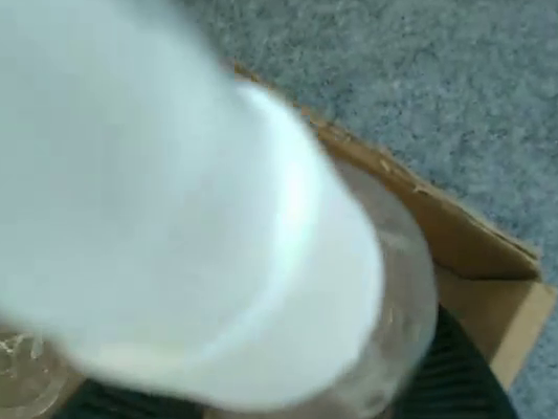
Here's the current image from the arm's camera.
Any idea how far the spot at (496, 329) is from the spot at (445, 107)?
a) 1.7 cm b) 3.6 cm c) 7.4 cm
c)
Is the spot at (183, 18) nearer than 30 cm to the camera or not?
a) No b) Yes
b)
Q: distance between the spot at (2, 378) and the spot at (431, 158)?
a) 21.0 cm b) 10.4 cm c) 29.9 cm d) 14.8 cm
d)
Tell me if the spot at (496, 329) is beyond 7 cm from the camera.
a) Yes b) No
a)
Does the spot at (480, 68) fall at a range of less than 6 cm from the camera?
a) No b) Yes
a)
